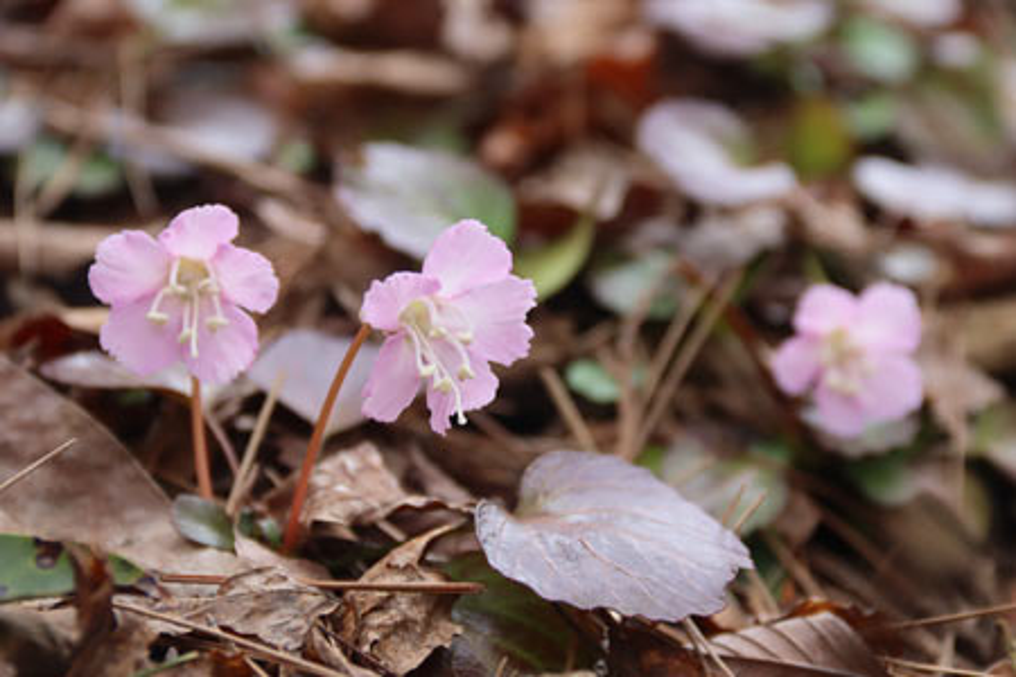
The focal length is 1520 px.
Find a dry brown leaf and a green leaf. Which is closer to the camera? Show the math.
Dry brown leaf: at (260, 608), depth ≈ 21.2 cm
Green leaf: at (423, 195), depth ≈ 30.9 cm
Compare the depths: 21.2 < 30.9
Answer: dry brown leaf
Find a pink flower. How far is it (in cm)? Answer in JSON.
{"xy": [448, 328], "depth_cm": 22.3}
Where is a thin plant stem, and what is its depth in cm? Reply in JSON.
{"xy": [319, 441], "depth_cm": 22.4}
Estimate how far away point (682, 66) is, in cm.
42.2
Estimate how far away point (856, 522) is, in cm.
28.9
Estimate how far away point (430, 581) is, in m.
0.22
